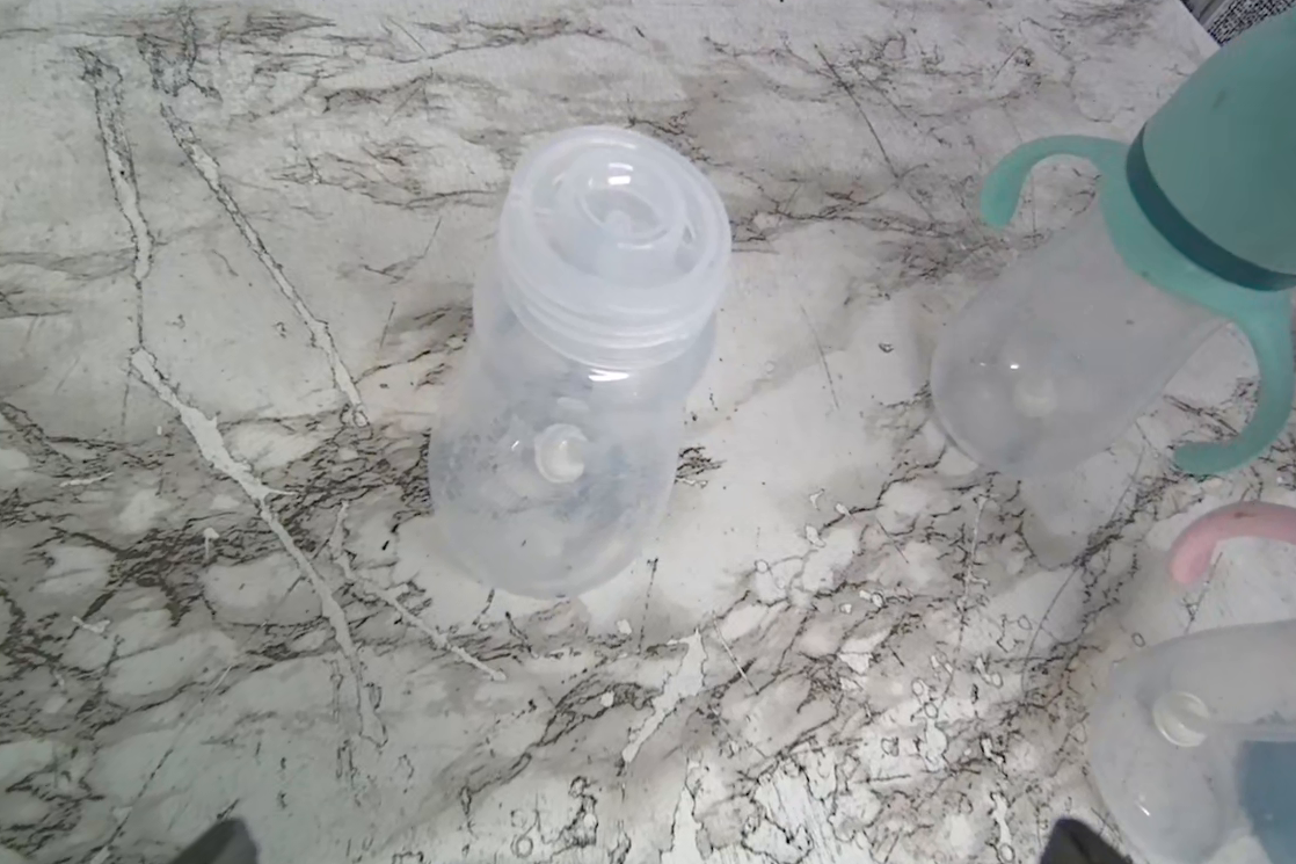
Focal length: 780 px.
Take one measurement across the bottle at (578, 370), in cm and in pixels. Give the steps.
Real span ≈ 12.9 cm
Endpoints: (515, 591), (646, 136)
Apparent span = √((646 - 515)² + (591 - 136)²) = 473 px
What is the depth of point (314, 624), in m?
0.235
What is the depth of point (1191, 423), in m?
0.375
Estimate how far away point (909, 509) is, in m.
0.310
